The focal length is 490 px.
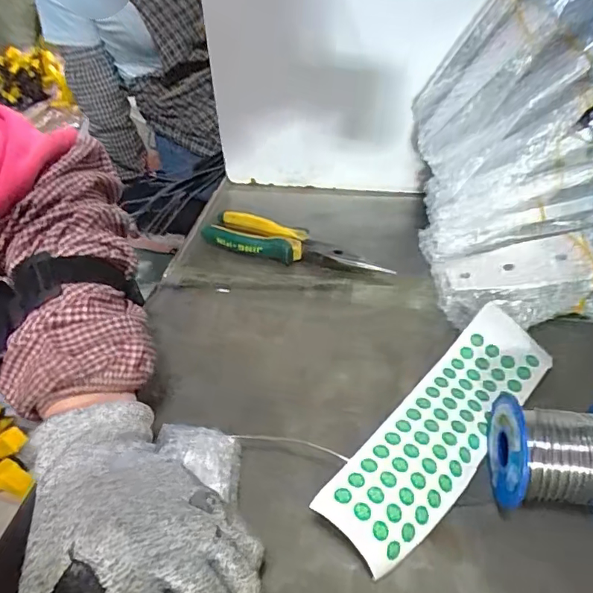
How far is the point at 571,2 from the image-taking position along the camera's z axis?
13.19 inches

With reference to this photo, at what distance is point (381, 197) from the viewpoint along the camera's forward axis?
571 millimetres

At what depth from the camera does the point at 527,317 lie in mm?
379

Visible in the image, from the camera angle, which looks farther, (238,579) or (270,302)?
(270,302)

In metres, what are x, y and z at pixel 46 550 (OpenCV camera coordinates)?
(-0.111, 0.113, 0.214)

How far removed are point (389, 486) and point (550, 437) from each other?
0.304ft

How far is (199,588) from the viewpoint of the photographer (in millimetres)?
198

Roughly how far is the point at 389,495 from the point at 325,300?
20.0 centimetres

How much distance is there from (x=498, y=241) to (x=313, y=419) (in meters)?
0.233

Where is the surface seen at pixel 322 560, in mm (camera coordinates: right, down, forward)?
(15, 146, 266)

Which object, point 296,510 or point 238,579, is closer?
point 238,579

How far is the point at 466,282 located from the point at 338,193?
0.756 feet

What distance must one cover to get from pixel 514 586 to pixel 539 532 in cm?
3.6

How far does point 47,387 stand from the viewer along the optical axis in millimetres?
267

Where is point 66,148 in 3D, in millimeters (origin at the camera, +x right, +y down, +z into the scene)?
(-160, -103, 339)

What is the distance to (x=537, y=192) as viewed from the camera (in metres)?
0.407

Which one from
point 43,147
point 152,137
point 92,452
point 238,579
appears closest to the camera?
point 238,579

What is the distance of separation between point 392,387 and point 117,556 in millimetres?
215

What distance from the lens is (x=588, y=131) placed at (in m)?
0.375

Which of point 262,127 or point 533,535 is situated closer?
point 533,535

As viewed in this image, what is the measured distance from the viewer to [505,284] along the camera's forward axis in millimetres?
384

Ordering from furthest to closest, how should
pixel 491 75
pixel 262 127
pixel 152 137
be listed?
1. pixel 152 137
2. pixel 262 127
3. pixel 491 75

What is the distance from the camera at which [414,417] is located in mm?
311
